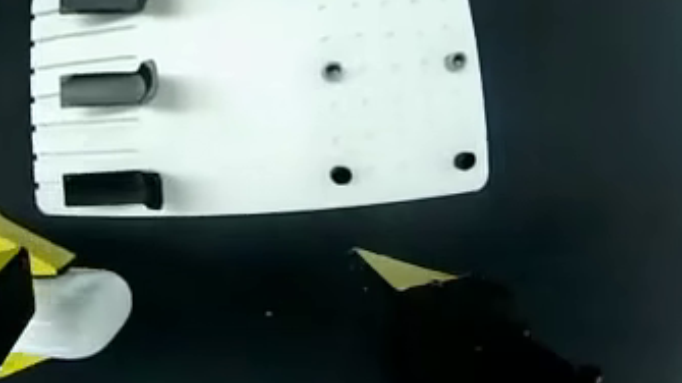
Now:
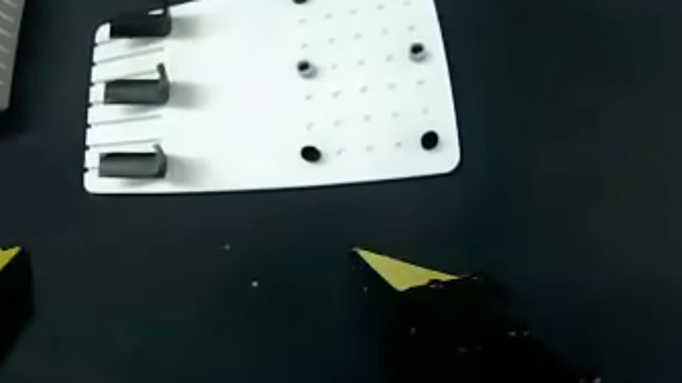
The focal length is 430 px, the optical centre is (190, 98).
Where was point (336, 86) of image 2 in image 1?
[366, 94]
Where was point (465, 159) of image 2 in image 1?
[493, 177]
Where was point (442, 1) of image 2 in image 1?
[478, 3]
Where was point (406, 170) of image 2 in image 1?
[438, 189]
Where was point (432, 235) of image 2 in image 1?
[456, 251]
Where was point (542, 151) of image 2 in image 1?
[555, 167]
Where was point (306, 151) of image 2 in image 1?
[336, 172]
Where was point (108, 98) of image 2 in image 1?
[67, 99]
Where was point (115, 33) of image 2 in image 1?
[65, 6]
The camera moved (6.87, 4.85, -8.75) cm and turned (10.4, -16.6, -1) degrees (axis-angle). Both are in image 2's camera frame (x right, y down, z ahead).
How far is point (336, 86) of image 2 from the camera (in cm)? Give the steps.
Match in image 1: (366, 94)
Lens distortion: too large to triangulate
Depth by eye ≈ 28.5 cm
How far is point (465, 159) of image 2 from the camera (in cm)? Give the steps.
Match in image 1: (493, 177)
Lens distortion: too large to triangulate
Depth by eye ≈ 23.5 cm
